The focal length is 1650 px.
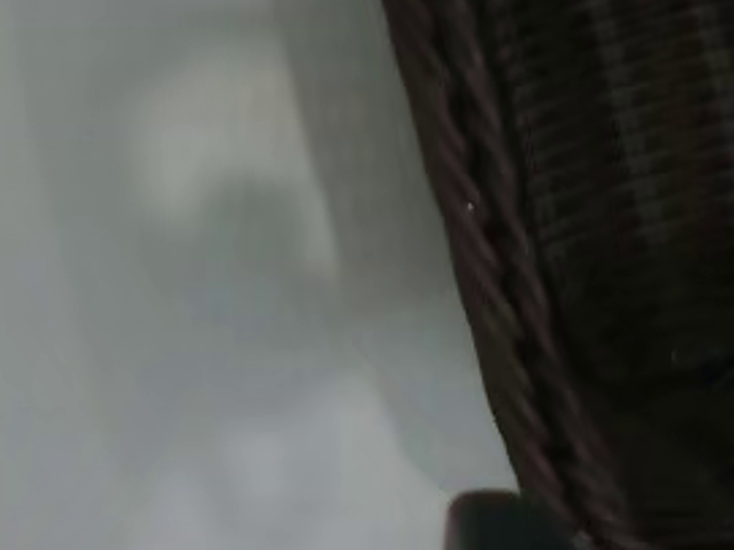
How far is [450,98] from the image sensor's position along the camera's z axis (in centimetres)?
32.7

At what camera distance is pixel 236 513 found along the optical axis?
425 millimetres

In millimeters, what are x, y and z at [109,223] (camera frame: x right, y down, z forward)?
(-65, -13, 414)

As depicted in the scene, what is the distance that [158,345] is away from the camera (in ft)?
1.374

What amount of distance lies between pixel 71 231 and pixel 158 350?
1.48 inches

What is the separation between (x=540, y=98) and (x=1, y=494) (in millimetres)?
166

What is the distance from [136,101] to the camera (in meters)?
0.413

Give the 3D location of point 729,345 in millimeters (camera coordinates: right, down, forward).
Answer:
(89, 17, 423)

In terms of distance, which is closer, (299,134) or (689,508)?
(689,508)

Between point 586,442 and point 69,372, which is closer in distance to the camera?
point 586,442

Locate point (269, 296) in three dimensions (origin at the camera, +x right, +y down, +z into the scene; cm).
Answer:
(-2.5, 0.6, 42.3)

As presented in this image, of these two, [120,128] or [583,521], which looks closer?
[583,521]

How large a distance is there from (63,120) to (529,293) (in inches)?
5.30

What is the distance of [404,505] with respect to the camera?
43.3cm

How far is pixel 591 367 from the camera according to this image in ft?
1.380

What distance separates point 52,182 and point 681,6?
160 millimetres

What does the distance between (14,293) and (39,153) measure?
0.036 meters

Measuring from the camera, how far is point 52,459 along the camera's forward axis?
416 millimetres

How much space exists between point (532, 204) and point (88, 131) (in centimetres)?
11.2

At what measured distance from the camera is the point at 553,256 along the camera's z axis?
0.413m

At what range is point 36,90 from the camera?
0.409 metres
